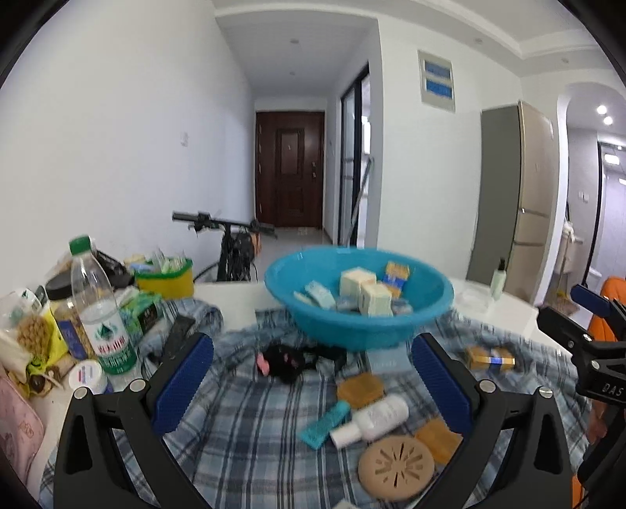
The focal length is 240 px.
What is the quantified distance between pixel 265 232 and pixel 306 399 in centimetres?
86.8

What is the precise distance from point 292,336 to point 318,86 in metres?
3.830

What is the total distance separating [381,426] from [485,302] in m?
0.496

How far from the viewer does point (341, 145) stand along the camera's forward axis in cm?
298.8

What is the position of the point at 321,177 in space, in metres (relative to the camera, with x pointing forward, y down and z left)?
(4.059, -1.541, -0.162)

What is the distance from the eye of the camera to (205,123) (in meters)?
1.410

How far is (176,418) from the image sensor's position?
65 mm

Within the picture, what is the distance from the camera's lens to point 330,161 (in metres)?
3.570

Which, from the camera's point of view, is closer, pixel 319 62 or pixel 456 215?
pixel 456 215

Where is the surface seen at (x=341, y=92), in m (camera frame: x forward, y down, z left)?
(2.585, -2.273, -0.381)

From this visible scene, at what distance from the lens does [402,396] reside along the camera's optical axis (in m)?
0.275

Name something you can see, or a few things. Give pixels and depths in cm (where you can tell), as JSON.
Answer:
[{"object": "plaid cloth", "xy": [250, 423], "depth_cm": 23.5}, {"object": "blue basin", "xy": [358, 302]}]

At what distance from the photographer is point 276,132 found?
145.73 inches

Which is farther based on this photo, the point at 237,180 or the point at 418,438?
the point at 237,180

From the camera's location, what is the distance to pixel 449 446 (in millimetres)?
171

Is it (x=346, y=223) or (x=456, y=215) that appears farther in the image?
(x=346, y=223)

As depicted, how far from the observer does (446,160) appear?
4.939 feet

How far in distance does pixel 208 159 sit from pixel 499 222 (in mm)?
2288
